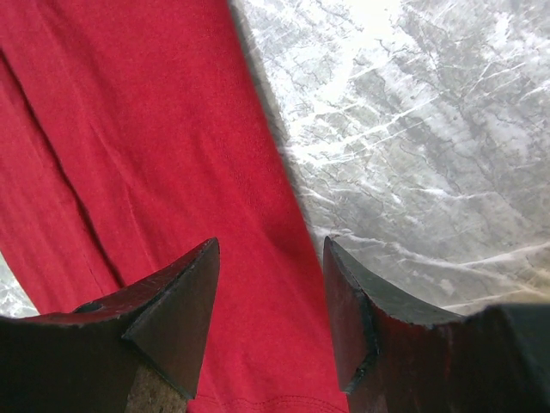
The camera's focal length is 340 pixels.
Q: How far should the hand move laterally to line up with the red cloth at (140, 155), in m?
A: Left 0.08 m
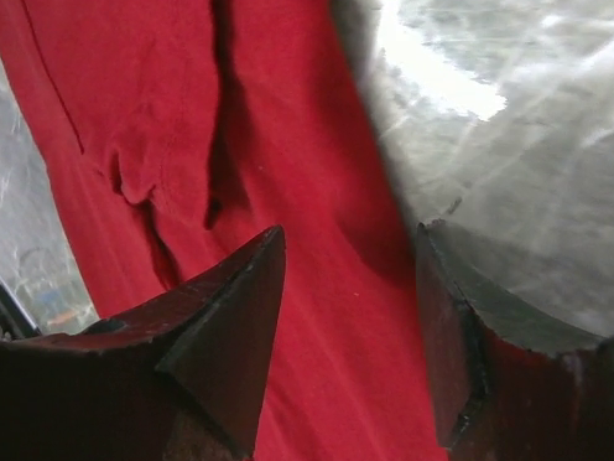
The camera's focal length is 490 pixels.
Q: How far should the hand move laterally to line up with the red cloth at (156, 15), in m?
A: Left 0.07 m
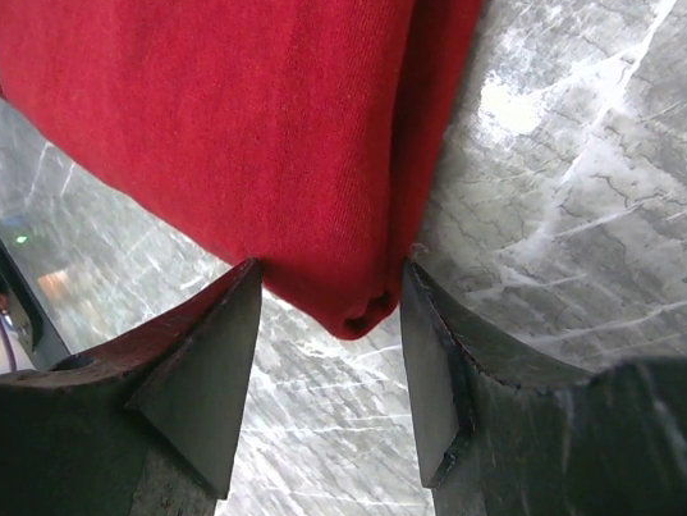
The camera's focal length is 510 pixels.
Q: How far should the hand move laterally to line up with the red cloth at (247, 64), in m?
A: Left 0.02 m
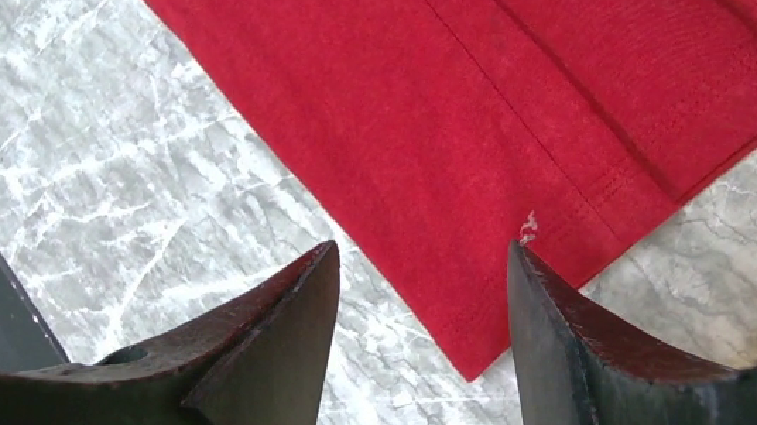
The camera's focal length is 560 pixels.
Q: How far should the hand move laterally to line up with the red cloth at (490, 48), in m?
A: Right 0.02 m
